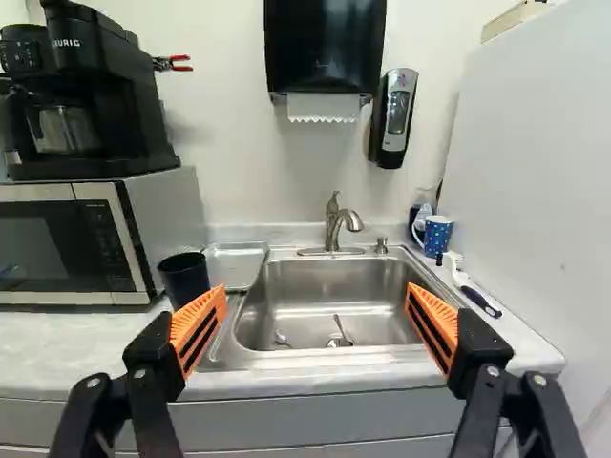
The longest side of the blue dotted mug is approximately 0.155m.
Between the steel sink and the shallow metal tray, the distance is 0.348m.
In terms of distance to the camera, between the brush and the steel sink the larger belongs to the steel sink.
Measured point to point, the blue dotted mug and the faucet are 0.364m apart.
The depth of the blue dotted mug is 0.806m.
